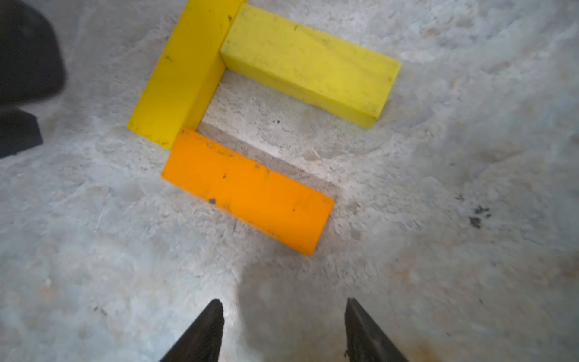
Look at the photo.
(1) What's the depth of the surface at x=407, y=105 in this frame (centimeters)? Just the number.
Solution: 11.4
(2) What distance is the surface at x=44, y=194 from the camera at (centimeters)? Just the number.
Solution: 13.4
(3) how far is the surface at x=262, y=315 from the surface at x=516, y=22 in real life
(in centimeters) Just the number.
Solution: 20.5
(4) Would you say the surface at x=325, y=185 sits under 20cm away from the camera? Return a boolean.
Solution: true
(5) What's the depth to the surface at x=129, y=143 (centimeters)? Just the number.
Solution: 12.8
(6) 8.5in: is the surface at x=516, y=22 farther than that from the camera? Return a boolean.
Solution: false
